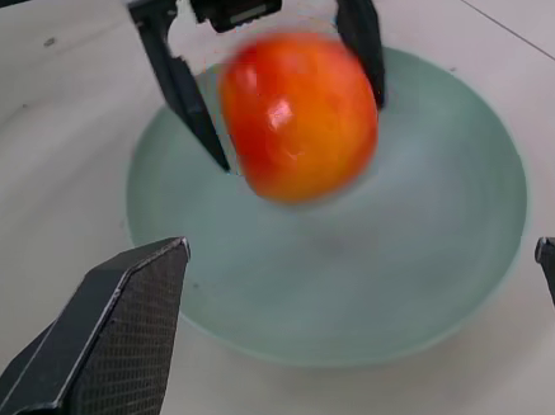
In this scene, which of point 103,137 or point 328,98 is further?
point 103,137

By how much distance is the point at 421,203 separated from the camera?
0.824 feet

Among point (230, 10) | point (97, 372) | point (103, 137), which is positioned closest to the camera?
point (97, 372)

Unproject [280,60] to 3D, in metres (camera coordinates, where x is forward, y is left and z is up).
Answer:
(0.200, -0.001, 0.058)

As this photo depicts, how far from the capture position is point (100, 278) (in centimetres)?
7.6

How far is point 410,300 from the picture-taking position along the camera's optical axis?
0.725ft

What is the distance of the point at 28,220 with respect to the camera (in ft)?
0.870

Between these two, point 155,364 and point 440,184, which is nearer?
point 155,364

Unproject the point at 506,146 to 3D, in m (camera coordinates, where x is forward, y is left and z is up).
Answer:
(0.260, -0.119, 0.032)

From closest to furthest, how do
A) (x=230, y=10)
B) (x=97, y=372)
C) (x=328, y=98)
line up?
(x=97, y=372), (x=328, y=98), (x=230, y=10)

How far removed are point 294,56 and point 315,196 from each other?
0.059 m

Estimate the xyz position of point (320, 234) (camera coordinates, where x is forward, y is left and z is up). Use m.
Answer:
(0.245, -0.021, -0.013)

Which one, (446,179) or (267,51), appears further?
(446,179)

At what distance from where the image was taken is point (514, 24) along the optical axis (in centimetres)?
33.7

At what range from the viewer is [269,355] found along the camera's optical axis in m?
0.205

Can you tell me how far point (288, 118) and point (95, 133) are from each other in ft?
0.480

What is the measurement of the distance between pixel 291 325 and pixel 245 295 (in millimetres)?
25

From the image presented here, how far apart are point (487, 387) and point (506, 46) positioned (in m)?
0.225

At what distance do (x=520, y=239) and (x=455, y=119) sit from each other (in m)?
0.080

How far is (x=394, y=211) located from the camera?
0.250 metres

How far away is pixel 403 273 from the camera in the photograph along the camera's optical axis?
0.754 ft

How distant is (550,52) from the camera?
0.321 metres

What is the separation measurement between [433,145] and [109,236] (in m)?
0.174
